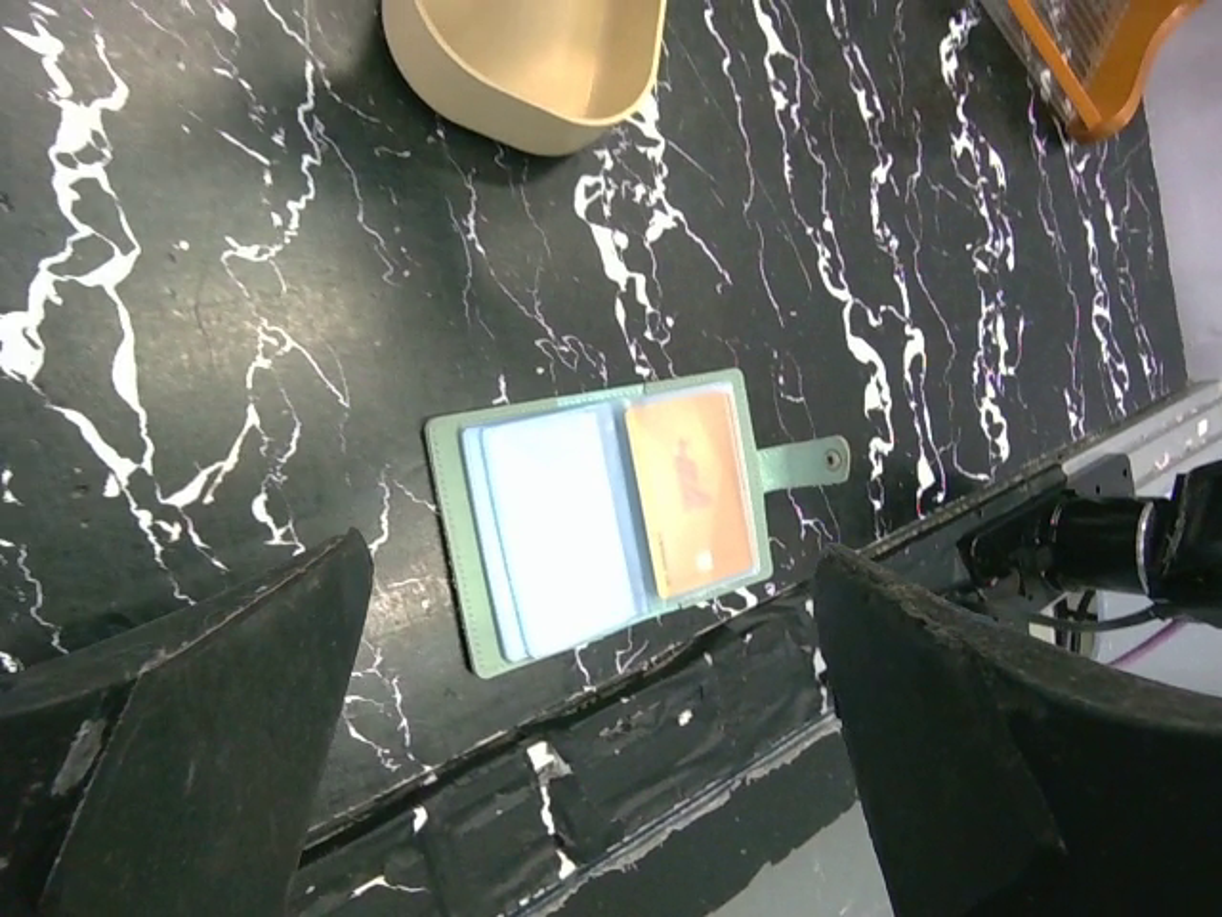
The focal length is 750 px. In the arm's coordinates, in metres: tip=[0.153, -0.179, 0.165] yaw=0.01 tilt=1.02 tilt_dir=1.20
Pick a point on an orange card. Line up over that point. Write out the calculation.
Orange card: at (684, 434)
Spot straight below the gripper: (382, 529)
Offset right in the picture ≈ 0.131 m
Offset up in the picture ≈ 0.042 m
Picture right, in the arm's axes = (cos(yaw), sin(yaw)) = (cos(0.01), sin(0.01)) = (1.000, 0.010)
Picture up, in the arm's axes = (-sin(yaw), cos(yaw)) = (-0.010, 1.000)
Move = offset right * picture right + offset up * picture up = 0.131 * (1.000, 0.010) + 0.042 * (-0.010, 1.000) = (0.131, 0.043) m
Goal = tip + move = (0.153, -0.179) + (0.131, 0.043) = (0.284, -0.136) m
Distance to move = sqrt(0.131^2 + 0.043^2) = 0.138 m
Lined up already (within 0.02 m)? 0.138 >= 0.02, so no
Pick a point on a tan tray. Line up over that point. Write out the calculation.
Tan tray: at (537, 75)
Spot straight below the gripper: (382, 529)
Offset right in the picture ≈ 0.059 m
Offset up in the picture ≈ 0.188 m
Picture right, in the arm's axes = (cos(yaw), sin(yaw)) = (cos(0.01), sin(0.01)) = (1.000, 0.010)
Picture up, in the arm's axes = (-sin(yaw), cos(yaw)) = (-0.010, 1.000)
Move = offset right * picture right + offset up * picture up = 0.059 * (1.000, 0.010) + 0.188 * (-0.010, 1.000) = (0.057, 0.189) m
Goal = tip + move = (0.153, -0.179) + (0.057, 0.189) = (0.210, 0.010) m
Distance to move = sqrt(0.057^2 + 0.189^2) = 0.197 m
Lined up already (within 0.02 m)? 0.197 >= 0.02, so no
